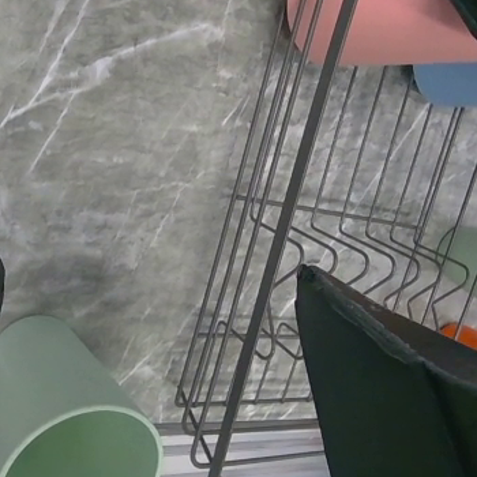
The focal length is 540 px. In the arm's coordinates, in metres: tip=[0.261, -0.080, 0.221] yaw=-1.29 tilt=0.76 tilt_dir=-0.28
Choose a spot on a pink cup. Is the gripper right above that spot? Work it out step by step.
Pink cup: at (406, 22)
Going straight down, the gripper lands at: (11, 158)
Gap right in the picture ~ 0.200 m
Gap up in the picture ~ 0.082 m
Picture right, in the arm's axes = (cos(yaw), sin(yaw)) = (cos(-1.29), sin(-1.29)) = (0.277, -0.961)
Picture up, in the arm's axes = (-sin(yaw), cos(yaw)) = (0.961, 0.277)
Move = gap right * picture right + gap up * picture up = 0.200 * (0.277, -0.961) + 0.082 * (0.961, 0.277) = (0.134, -0.169) m
Goal = tip + move = (0.261, -0.080) + (0.134, -0.169) = (0.395, -0.249) m
Length of the move = sqrt(0.134**2 + (-0.169)**2) = 0.216 m
Lined up (within 0.02 m)? 0.216 >= 0.02, so no
